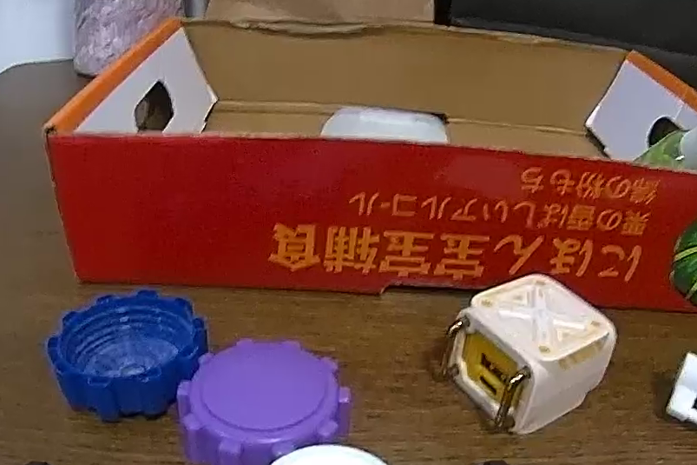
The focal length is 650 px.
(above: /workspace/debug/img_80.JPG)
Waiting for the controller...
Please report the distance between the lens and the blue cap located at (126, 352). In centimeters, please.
22.3
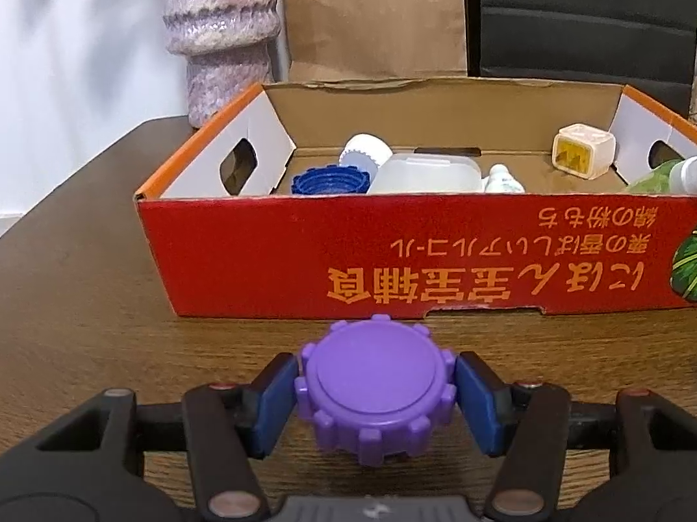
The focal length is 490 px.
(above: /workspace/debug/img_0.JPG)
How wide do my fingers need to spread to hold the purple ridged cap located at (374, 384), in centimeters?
4.8
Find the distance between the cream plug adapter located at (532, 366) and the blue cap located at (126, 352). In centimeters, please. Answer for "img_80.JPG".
13.5
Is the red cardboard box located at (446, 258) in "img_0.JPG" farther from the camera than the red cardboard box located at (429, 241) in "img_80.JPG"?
No
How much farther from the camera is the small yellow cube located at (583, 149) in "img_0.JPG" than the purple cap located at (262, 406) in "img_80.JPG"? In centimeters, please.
16.9
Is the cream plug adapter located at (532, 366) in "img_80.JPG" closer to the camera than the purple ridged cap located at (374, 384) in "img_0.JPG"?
No
